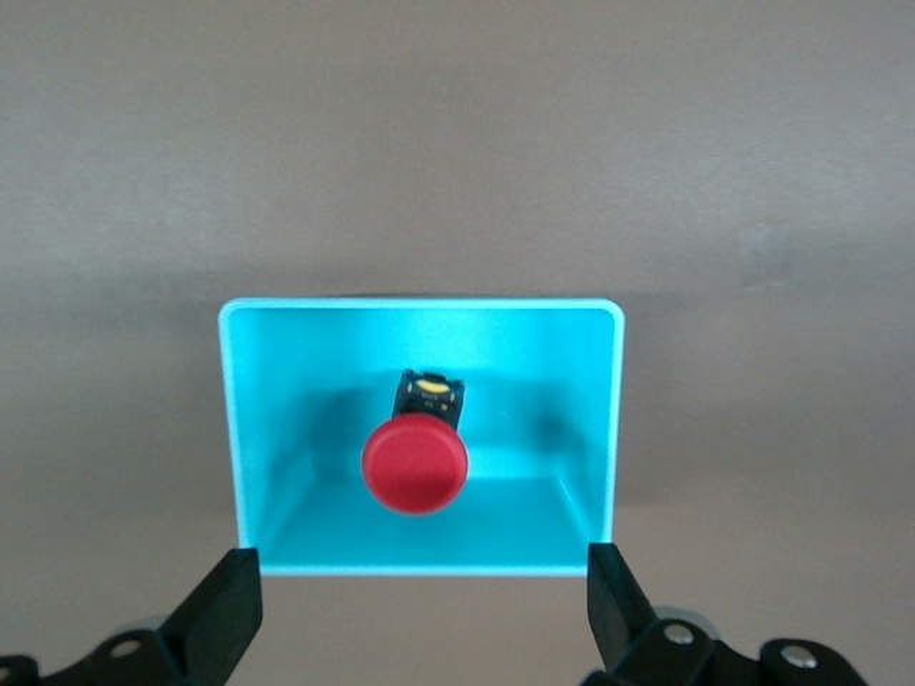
what sideways move puts the gripper in line with the red button?
Answer:
Left: 0.006 meters
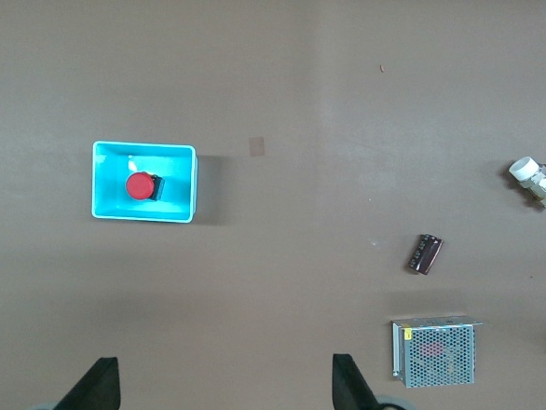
what sideways move puts the gripper in line with the red button?
Answer:
Left: 0.142 meters
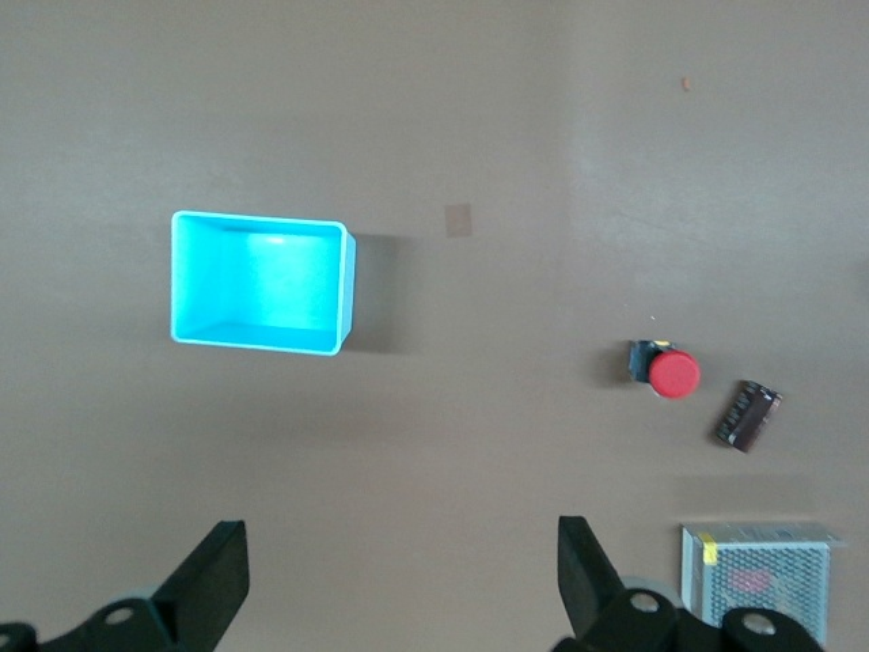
what sideways move puts the gripper in line with the red button at 674,372?
Answer:
Right: 0.195 meters
